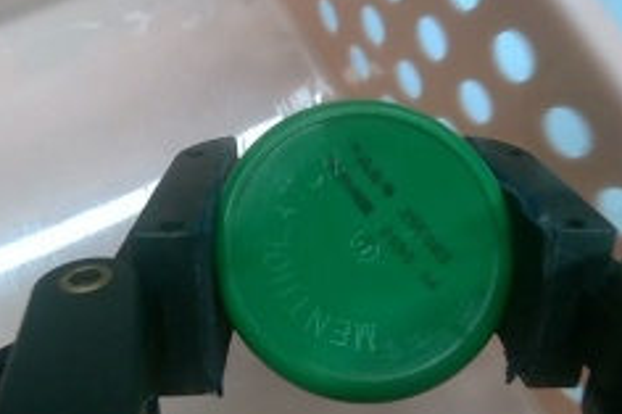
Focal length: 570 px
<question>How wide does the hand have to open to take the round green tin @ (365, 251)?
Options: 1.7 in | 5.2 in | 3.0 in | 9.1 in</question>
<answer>1.7 in</answer>
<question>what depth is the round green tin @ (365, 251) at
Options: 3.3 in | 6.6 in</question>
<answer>3.3 in</answer>
